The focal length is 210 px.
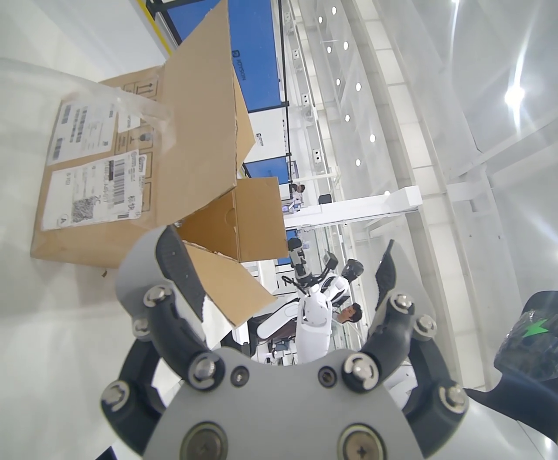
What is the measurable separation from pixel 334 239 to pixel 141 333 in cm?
707.1

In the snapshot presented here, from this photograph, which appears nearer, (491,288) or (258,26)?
(258,26)

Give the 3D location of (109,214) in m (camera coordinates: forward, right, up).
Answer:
(0.214, -0.187, 0.016)

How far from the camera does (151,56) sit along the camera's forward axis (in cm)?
158.7

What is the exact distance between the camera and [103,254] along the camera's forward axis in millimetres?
240

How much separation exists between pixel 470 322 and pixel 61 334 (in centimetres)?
586.4

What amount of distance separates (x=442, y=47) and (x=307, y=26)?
487.2 cm

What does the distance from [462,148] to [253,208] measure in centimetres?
491.6

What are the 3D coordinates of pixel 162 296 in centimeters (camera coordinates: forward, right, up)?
(7.4, -4.5, -2.4)

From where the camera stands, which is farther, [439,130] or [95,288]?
[439,130]

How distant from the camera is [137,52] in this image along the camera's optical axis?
1415 mm

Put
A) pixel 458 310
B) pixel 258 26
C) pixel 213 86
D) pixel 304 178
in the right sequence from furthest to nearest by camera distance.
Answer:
pixel 304 178, pixel 458 310, pixel 258 26, pixel 213 86

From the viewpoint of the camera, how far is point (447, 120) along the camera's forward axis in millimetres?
3884

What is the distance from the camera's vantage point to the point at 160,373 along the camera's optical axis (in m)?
0.391

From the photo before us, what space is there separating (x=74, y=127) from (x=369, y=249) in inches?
270.47

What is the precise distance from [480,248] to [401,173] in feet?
7.431

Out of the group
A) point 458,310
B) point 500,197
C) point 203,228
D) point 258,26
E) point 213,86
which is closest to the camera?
point 213,86

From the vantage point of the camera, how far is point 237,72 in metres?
2.392

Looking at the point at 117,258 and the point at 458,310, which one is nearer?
the point at 117,258

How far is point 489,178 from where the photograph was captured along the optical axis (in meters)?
3.522

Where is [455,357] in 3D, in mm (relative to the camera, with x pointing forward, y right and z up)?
(4051, 3539, -2670)

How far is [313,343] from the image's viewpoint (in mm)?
643

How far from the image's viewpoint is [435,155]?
14.075ft
